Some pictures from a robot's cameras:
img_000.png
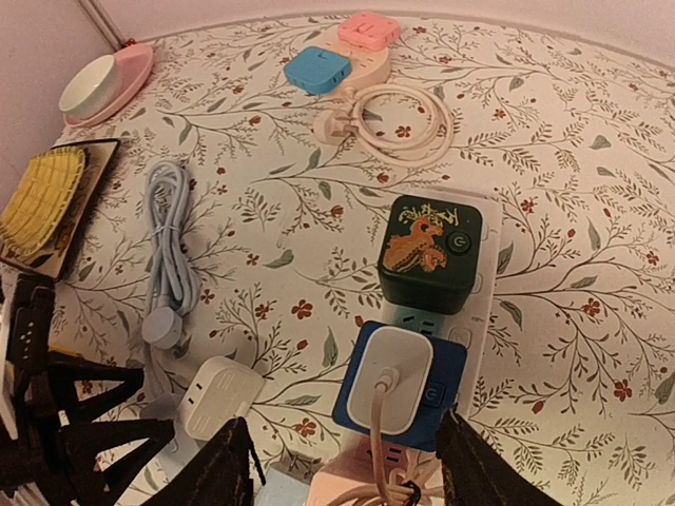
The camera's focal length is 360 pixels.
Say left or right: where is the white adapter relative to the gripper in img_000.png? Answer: left
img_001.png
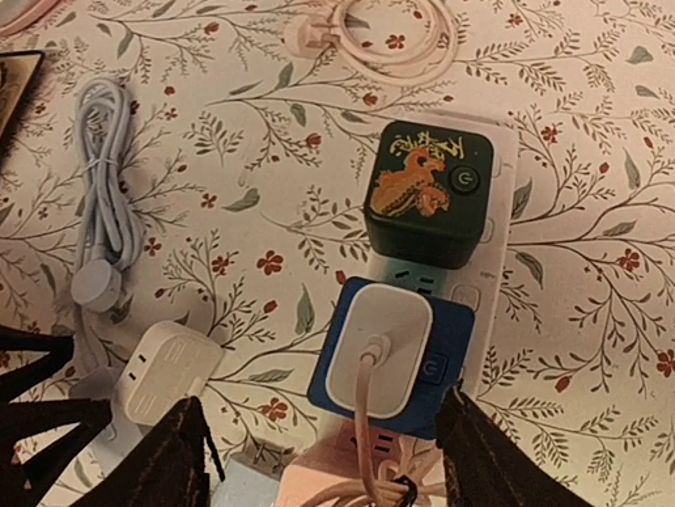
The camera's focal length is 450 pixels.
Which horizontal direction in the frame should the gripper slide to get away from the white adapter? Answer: right
